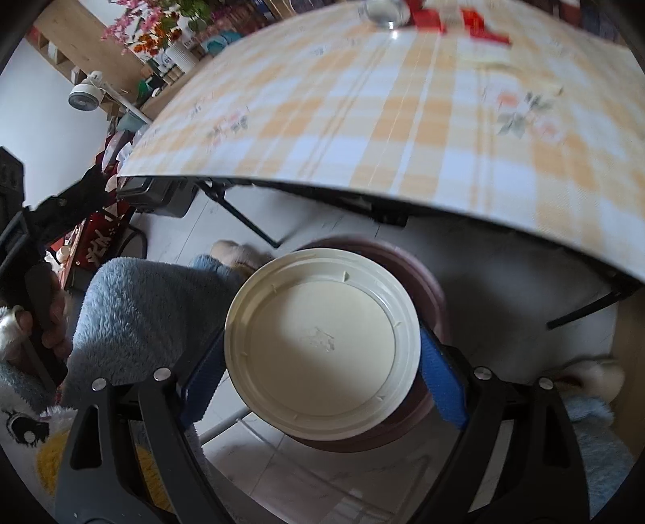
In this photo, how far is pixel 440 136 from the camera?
0.413 feet

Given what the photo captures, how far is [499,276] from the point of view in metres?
0.497

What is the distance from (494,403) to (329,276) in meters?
0.093

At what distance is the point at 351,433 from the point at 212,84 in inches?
21.57

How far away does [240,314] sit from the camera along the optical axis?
11.3 cm

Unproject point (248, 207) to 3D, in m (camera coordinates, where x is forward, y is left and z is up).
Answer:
(0.909, 0.284, 0.210)

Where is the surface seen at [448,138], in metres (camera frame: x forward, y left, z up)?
(0.123, -0.076, 0.075)

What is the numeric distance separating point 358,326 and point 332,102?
0.175 metres

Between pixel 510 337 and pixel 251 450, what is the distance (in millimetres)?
785

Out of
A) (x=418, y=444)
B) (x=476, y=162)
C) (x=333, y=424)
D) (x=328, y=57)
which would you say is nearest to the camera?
(x=333, y=424)

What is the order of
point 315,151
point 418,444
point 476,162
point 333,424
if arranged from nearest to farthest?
point 333,424 < point 476,162 < point 315,151 < point 418,444

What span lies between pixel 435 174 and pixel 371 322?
8.5 centimetres

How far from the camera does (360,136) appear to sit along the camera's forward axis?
0.149 meters

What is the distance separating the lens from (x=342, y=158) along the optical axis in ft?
0.485

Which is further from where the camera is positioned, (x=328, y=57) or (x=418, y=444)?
(x=418, y=444)

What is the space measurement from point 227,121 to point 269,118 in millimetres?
78

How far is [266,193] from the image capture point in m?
0.897

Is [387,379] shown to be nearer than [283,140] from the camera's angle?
Yes

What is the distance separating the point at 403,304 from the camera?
107 millimetres

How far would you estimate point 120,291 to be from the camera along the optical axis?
24.5 centimetres

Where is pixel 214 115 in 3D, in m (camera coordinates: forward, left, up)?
(0.269, 0.146, 0.196)

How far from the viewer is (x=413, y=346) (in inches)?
3.85

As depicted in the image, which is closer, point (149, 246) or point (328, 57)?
point (328, 57)
